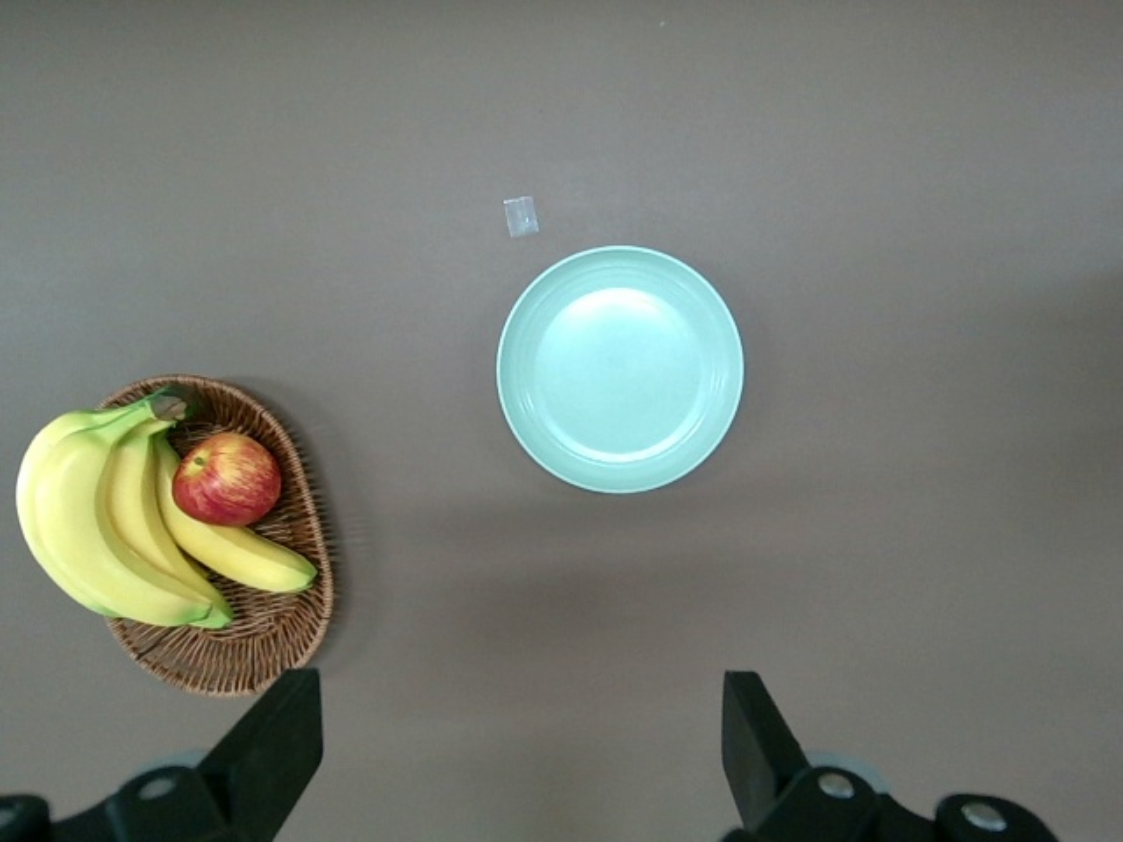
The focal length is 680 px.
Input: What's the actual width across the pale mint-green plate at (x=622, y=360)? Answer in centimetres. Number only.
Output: 19.6
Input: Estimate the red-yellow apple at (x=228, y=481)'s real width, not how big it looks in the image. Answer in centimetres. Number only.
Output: 7.7
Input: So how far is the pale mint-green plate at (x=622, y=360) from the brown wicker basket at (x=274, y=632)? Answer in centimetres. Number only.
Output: 39.0
